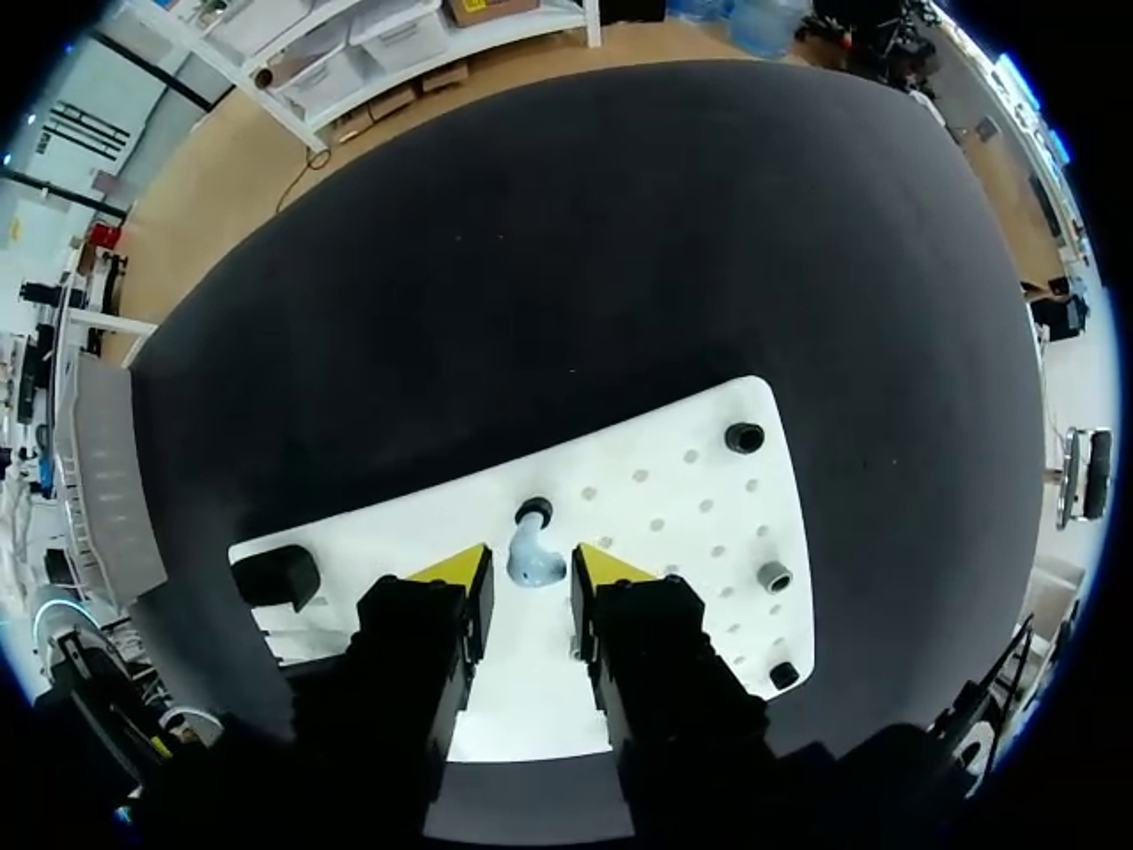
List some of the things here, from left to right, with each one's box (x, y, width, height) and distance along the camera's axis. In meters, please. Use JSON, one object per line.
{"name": "white perforated board", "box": [230, 377, 584, 384], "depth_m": 0.127}
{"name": "black cylindrical cap", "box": [724, 423, 41, 32], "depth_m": 0.117}
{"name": "black cylindrical cap", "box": [770, 662, 30, 29], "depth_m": 0.112}

